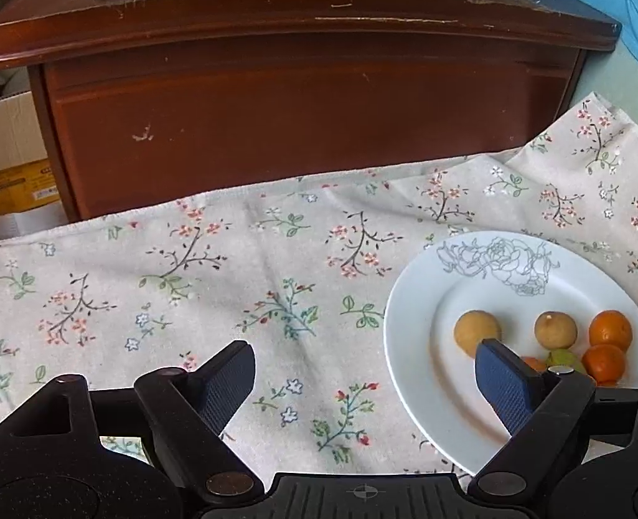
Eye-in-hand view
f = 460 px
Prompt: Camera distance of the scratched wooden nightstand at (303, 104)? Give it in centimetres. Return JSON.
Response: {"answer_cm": 31.3}

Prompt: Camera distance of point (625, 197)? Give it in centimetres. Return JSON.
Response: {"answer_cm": 33.9}

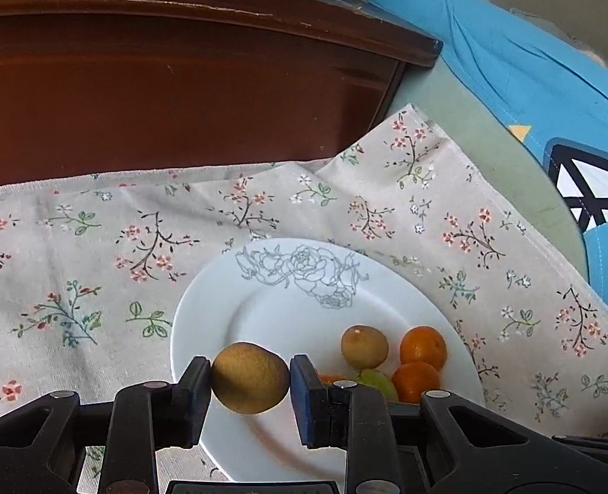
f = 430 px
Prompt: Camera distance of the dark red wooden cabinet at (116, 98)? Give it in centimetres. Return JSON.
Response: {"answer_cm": 24.9}

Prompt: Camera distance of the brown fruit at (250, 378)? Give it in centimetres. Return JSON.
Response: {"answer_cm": 13.7}

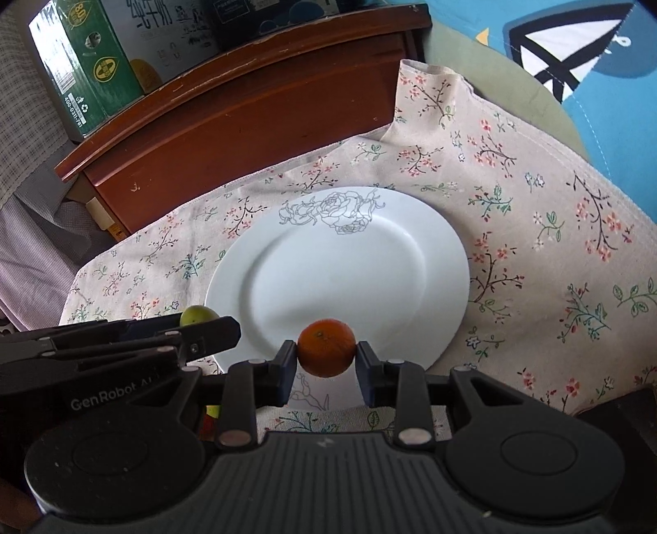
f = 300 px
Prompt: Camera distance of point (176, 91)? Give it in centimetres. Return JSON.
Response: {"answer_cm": 24.7}

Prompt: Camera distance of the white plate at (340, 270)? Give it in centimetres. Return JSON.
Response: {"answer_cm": 23.6}

